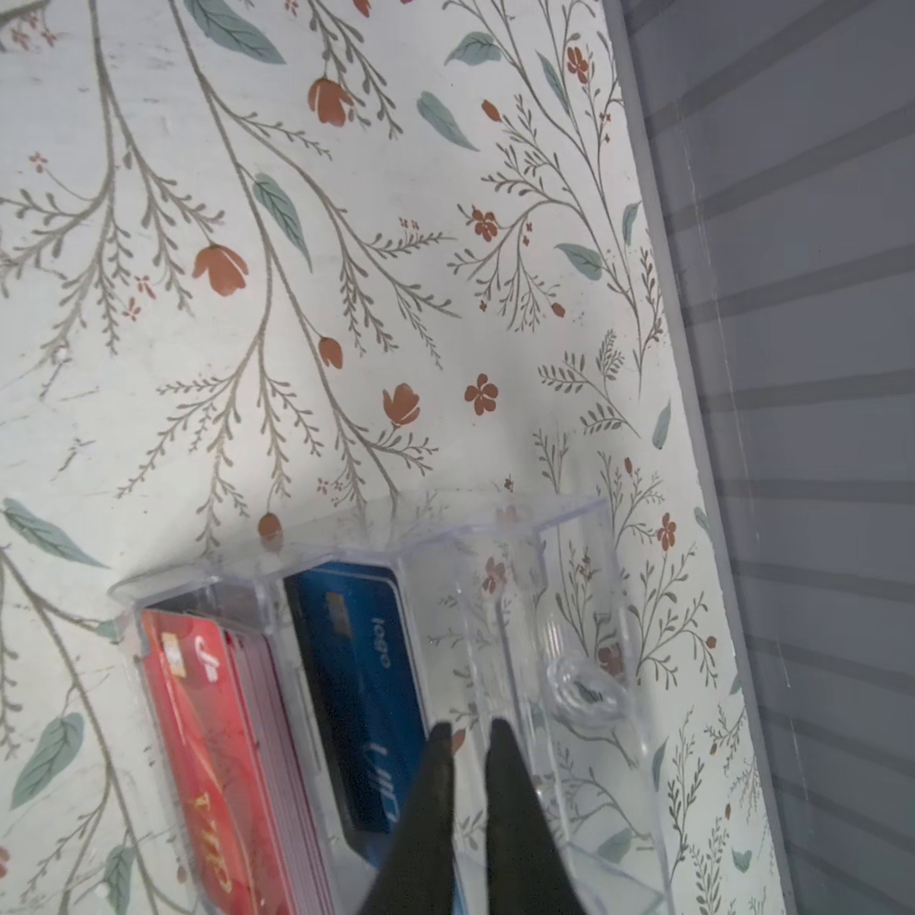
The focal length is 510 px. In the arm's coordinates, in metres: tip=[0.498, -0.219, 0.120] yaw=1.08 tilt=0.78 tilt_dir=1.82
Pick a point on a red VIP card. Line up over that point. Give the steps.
Red VIP card: at (210, 672)
Going straight down, the gripper lands at: (377, 692)
Gap right in the image ≈ -0.032 m
Gap up in the image ≈ 0.005 m
Image right, in the arm's axes = (cos(yaw), sin(yaw)) = (cos(1.08), sin(1.08)) = (0.471, 0.882)
Image up, in the arm's axes = (-sin(yaw), cos(yaw)) = (-0.882, 0.471)
Move = gap right × image right + gap up × image up = -0.032 × (0.471, 0.882) + 0.005 × (-0.882, 0.471) = (-0.019, -0.026) m
New position = tip + move = (0.498, -0.219) + (-0.019, -0.026) = (0.479, -0.245) m
Length of the move = √((-0.019)² + (-0.026)²) = 0.032 m
Lined up before moving (within 0.02 m)? 0.032 ≥ 0.02, so no
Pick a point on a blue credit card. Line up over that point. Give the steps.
Blue credit card: at (342, 598)
Going straight down, the gripper lands at: (377, 692)
Gap right in the image ≈ -0.005 m
Gap up in the image ≈ 0.019 m
Image right, in the arm's axes = (cos(yaw), sin(yaw)) = (cos(1.08), sin(1.08)) = (0.471, 0.882)
Image up, in the arm's axes = (-sin(yaw), cos(yaw)) = (-0.882, 0.471)
Move = gap right × image right + gap up × image up = -0.005 × (0.471, 0.882) + 0.019 × (-0.882, 0.471) = (-0.019, 0.005) m
New position = tip + move = (0.498, -0.219) + (-0.019, 0.005) = (0.479, -0.214) m
Length of the move = √((-0.019)² + 0.005²) = 0.01965 m
Lined up before moving (within 0.02 m)? 0.01965 < 0.02, so yes
